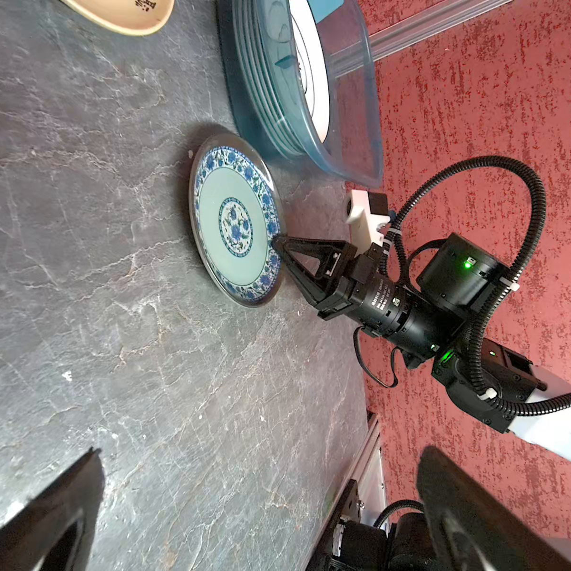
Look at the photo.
Q1. can u tell if the blue-patterned plate near (x=234, y=203) is left or right of gripper
1: right 2: left
A1. 2

Q2. What is the distance between the camera and the blue-patterned plate near (x=234, y=203)?
1: 0.311 meters 2: 0.143 meters 3: 0.066 meters
A2. 1

Q3. How should the TCP move vertically in its camera image, up or down, to point straight at the blue-patterned plate near (x=234, y=203)?
1: up 2: down
A3. 1

